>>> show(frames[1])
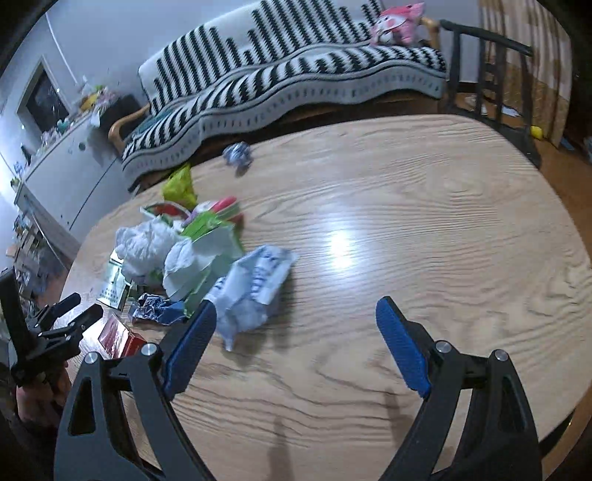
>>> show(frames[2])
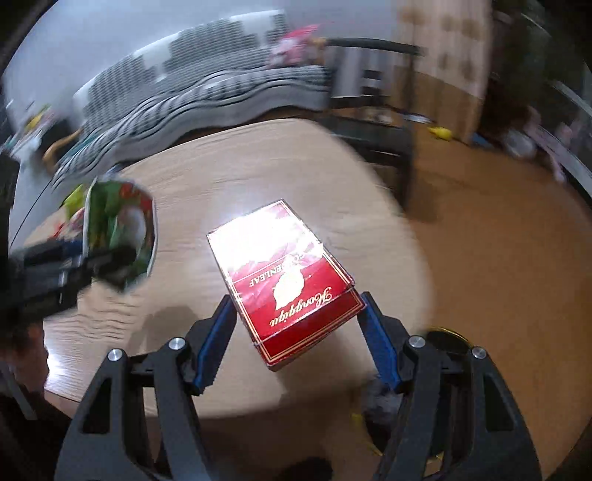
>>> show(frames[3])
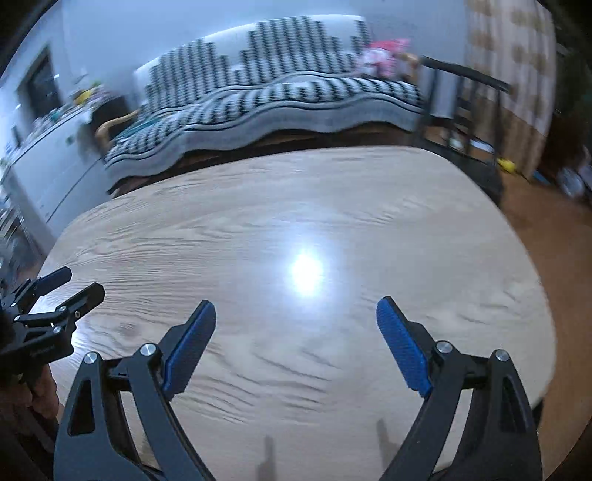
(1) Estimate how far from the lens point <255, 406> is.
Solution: 16.1cm
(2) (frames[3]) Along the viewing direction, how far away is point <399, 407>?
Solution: 14.1cm
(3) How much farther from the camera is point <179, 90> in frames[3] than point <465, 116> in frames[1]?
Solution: 47.3cm
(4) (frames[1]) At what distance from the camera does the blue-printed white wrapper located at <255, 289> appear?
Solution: 17.4cm
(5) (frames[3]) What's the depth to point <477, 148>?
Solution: 124.8cm
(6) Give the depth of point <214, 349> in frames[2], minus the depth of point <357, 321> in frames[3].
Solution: -12.8cm
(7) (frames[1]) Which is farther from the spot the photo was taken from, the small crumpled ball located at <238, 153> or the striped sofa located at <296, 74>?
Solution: The striped sofa
